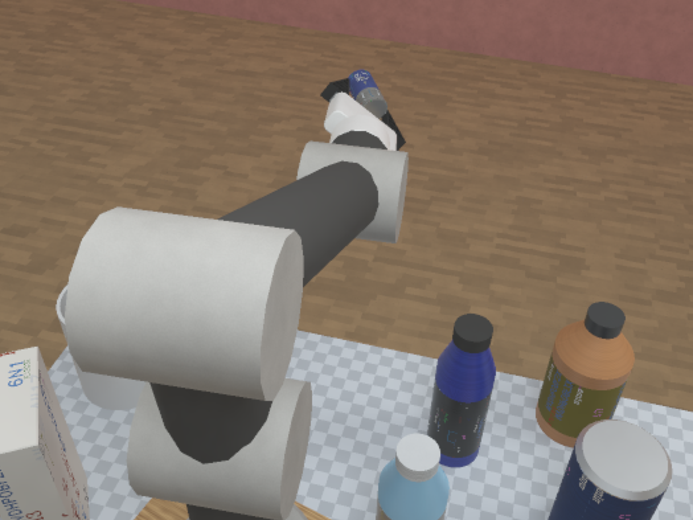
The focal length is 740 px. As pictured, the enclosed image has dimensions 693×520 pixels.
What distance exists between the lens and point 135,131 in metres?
2.662

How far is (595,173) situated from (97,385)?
85.25 inches

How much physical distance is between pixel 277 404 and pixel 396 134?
46.9 centimetres

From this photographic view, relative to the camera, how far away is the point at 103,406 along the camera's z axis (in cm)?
68.9

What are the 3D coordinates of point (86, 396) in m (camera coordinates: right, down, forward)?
(-0.244, 0.128, 0.698)

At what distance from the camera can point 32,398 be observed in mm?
489

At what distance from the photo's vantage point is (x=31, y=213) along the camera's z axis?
2289 mm

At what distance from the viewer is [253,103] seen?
9.281 feet

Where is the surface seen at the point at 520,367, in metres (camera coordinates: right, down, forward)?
(0.436, 0.268, 1.848)

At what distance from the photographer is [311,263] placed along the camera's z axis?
1.458 feet

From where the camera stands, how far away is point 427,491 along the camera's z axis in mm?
507

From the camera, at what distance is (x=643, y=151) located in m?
2.617

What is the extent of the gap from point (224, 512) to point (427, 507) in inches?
5.62

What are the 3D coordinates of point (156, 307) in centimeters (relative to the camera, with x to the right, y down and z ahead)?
(-8.3, 2.1, 32.4)

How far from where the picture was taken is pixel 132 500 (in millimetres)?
620
